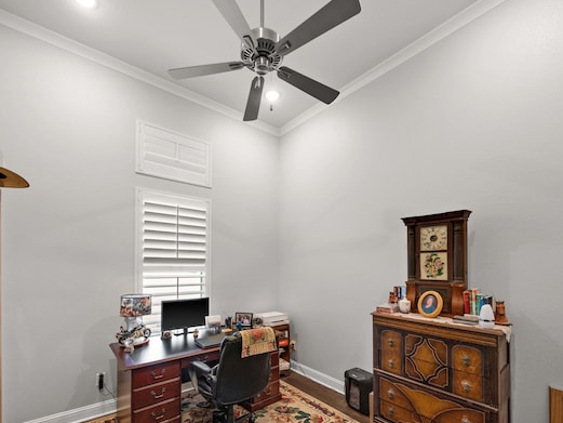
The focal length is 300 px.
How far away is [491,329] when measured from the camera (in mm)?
1906

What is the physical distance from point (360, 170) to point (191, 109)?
7.01 ft

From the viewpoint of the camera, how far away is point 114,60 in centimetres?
300

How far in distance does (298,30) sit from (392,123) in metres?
1.71

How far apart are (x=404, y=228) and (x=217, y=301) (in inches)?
89.5

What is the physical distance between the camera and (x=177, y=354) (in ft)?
7.89

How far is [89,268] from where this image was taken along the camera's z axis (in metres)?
2.71

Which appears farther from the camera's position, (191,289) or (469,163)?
(191,289)

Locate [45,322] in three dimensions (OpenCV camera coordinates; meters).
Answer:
(-2.04, 0.96, 2.46)

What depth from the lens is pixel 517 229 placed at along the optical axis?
2197mm

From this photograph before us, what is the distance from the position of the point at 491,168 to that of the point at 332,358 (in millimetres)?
2508

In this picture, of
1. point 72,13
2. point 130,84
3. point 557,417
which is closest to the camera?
point 557,417

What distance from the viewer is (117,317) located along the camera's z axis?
283 cm

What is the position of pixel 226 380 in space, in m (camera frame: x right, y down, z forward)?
(-0.42, 1.27, 2.19)

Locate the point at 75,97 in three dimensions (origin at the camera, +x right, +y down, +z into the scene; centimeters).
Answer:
(-198, -108, 277)

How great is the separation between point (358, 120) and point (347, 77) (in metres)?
0.49

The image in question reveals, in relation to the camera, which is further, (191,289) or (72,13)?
(191,289)

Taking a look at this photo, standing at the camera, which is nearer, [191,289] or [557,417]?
[557,417]

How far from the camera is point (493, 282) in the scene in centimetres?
229

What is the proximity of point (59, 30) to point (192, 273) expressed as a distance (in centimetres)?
266

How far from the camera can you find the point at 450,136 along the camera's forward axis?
2627mm

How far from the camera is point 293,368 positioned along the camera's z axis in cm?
392

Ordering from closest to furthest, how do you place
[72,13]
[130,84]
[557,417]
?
[557,417] → [72,13] → [130,84]
